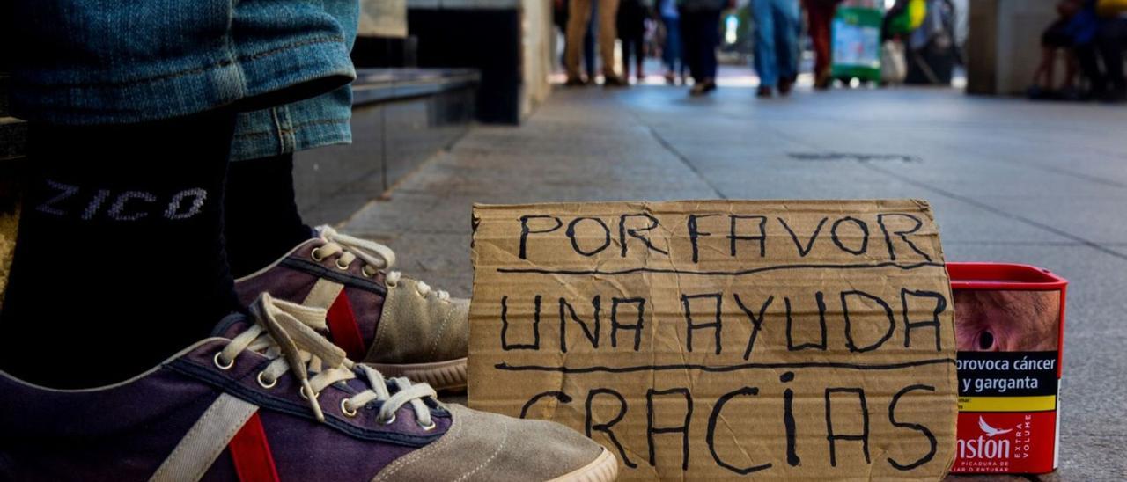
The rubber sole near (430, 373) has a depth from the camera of 4.5 ft.
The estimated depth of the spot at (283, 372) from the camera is 3.7 ft.
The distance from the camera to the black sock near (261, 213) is 4.4 ft.
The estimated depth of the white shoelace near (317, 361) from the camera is 3.7 ft.
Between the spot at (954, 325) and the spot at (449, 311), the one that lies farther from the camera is the spot at (449, 311).
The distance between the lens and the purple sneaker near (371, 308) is 4.5 ft.
